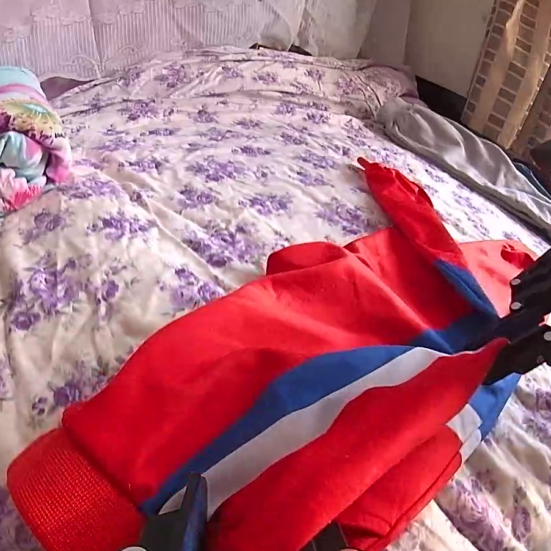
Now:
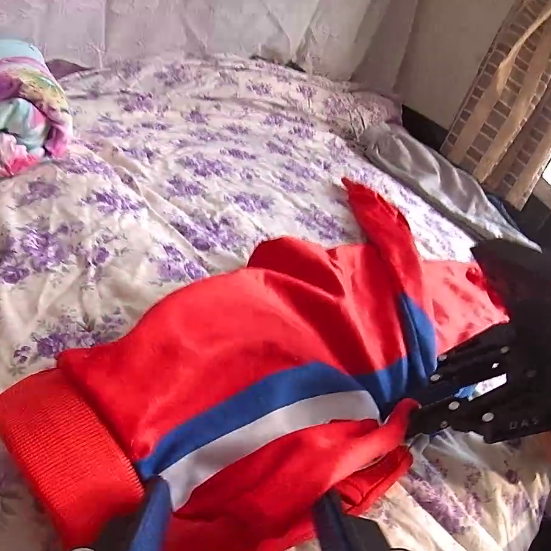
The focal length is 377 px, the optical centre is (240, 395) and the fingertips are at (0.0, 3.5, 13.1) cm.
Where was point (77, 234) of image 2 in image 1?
[85, 269]
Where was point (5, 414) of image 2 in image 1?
[14, 480]
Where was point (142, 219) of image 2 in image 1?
[151, 241]
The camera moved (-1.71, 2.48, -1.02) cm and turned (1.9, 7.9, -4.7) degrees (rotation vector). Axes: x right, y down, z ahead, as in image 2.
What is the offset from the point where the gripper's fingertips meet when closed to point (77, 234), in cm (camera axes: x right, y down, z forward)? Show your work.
In image 1: (85, 269)
Lens distortion: too large to triangulate
Depth ~ 24.2 cm
Right of the camera ~ -12.0 cm
Down from the camera ~ -11.9 cm
From the fingertips = (right, down, depth) - fingertips = (-12.0, -11.9, 24.2) - (0.0, 3.5, 13.1) = (-12.0, -15.4, 11.1) cm
Between the fingers? no
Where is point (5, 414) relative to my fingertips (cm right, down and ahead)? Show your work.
In image 1: (14, 480)
Lens distortion: large, but it mostly cancels out here
With the camera's turn undone = (14, 480) rotated by (-1.9, -7.9, 4.7) degrees = (-74, 479)
Shift in x = -74 - 5 = -79 px
Pixels from centre = -74 - 240 = -314 px
Depth = (focal length * move right - pixels from centre * move ahead) / shift = (377 * (-1.71) - (-314) * (-1.02)) / (-79) = (-644.67 - 320.28) / (-79) = -964.95 / (-79) = 12.2 cm
Right of the camera ~ -8.8 cm
Down from the camera ~ 0.7 cm
From the fingertips = (right, down, depth) - fingertips = (-8.8, 0.7, 12.2) - (0.0, 3.5, 13.1) = (-8.8, -2.8, -0.9) cm
Between the fingers? no
